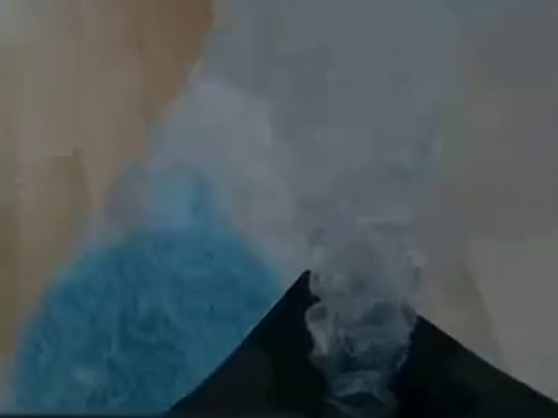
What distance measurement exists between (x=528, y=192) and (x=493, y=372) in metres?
0.194

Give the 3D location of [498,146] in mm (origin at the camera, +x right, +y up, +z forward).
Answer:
(97, 28, 253)

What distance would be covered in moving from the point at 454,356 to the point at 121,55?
1.006 feet

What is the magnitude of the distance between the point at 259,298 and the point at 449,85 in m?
0.133

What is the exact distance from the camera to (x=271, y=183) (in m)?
0.275

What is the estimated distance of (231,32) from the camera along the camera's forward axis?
0.319 m

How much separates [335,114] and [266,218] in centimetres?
6.2

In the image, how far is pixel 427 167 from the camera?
0.258m

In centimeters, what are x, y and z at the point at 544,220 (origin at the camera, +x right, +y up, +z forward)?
(10.9, -0.5, 23.6)

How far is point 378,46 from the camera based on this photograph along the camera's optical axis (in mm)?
290

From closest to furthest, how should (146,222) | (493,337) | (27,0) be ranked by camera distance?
1. (493,337)
2. (146,222)
3. (27,0)

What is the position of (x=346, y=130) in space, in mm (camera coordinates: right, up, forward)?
(32, 38, 275)

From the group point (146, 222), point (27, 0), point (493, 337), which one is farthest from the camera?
point (27, 0)

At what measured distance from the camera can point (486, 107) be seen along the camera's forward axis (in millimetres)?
262

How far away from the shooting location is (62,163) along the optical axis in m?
0.315

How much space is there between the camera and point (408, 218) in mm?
251

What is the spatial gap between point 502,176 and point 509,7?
0.303 ft

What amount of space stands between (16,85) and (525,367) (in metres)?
0.316

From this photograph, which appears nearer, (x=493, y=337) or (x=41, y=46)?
(x=493, y=337)

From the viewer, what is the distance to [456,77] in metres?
0.272

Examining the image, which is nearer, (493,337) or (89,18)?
(493,337)

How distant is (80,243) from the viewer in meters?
0.292

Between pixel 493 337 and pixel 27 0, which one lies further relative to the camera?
pixel 27 0
